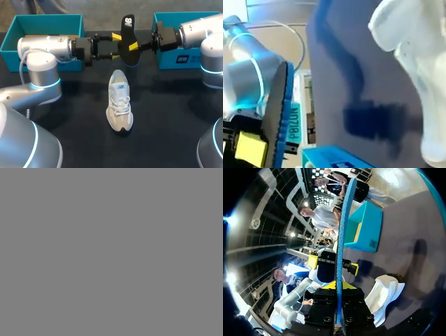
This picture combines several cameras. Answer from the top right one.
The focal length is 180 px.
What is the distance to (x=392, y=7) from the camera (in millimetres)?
130

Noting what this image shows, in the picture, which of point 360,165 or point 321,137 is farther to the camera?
point 321,137

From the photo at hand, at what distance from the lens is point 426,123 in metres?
0.17

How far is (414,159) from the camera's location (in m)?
0.29

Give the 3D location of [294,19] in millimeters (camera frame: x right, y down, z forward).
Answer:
(-454, -850, 2155)

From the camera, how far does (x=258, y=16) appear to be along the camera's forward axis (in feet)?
6.51

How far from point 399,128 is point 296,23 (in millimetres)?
2096

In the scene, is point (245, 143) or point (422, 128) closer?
point (245, 143)

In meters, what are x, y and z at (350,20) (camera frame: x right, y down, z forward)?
(0.060, -0.190, 0.517)

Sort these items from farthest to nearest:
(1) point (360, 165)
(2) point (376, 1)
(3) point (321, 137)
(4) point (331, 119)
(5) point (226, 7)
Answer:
(5) point (226, 7)
(3) point (321, 137)
(4) point (331, 119)
(1) point (360, 165)
(2) point (376, 1)

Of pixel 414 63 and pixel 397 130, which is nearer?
pixel 414 63

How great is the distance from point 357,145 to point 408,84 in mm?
271

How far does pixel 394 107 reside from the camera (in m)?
0.36

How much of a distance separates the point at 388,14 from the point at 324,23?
2.100 ft

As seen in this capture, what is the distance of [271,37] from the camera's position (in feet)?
6.68

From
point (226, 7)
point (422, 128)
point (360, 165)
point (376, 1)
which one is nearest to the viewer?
point (422, 128)

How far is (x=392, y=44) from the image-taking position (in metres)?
0.17

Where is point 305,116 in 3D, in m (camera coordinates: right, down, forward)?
(-0.290, 0.325, 1.749)

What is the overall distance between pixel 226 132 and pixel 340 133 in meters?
0.49

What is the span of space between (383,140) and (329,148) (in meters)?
0.30

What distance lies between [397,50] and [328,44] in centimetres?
56.6

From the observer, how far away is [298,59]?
2.15 metres

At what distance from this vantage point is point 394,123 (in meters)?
0.36
